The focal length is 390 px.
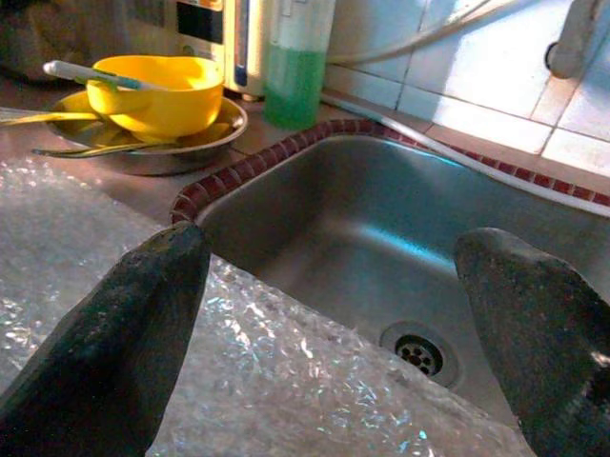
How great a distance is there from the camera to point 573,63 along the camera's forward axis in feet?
1.17

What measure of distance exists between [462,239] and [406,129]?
39.0cm

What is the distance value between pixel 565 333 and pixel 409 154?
0.42m

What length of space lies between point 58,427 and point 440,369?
402 millimetres

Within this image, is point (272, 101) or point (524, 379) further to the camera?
point (272, 101)

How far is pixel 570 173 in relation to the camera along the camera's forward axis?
434mm

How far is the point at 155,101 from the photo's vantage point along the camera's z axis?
0.29m

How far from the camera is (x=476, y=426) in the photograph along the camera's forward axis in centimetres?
14.5

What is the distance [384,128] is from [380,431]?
39.2 cm

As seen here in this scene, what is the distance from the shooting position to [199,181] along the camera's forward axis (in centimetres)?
30.6

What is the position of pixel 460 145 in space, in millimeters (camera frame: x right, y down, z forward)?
(188, -94, 459)

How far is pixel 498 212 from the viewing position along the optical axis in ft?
1.42

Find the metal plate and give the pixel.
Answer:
(206, 137)

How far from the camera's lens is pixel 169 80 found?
0.38 m

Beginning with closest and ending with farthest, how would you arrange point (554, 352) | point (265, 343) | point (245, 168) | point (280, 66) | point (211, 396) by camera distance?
point (554, 352) → point (211, 396) → point (265, 343) → point (245, 168) → point (280, 66)

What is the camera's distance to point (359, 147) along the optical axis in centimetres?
47.2

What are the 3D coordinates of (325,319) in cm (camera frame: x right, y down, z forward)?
(1.0, 4.4, 17.8)

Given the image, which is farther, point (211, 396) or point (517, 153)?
point (517, 153)
